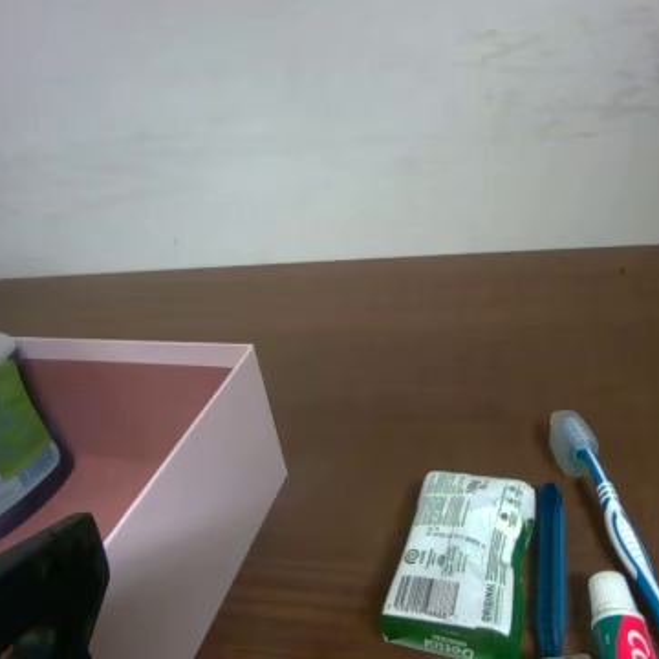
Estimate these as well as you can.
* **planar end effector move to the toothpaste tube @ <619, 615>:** 9 cm to the right, 13 cm down
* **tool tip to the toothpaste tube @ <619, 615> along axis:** 9 cm
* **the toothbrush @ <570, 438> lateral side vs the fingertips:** right
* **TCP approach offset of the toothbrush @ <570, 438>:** 20 cm
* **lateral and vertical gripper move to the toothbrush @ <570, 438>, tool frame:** 10 cm to the right, 12 cm down
